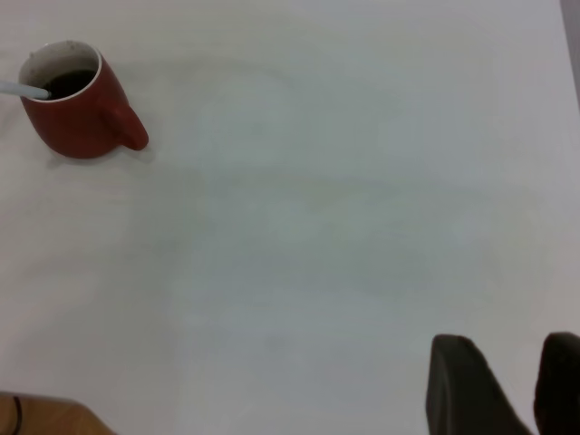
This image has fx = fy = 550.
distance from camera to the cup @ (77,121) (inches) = 21
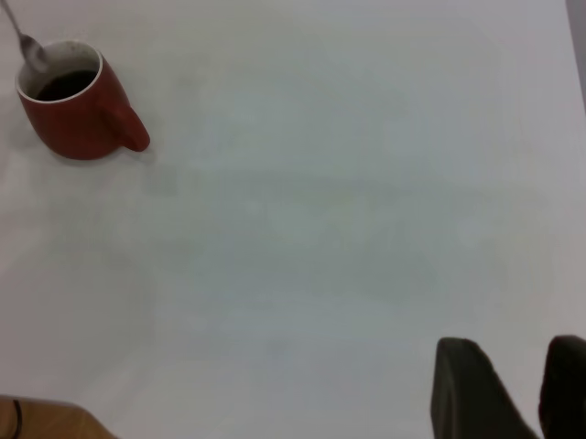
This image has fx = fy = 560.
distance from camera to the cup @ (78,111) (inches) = 20
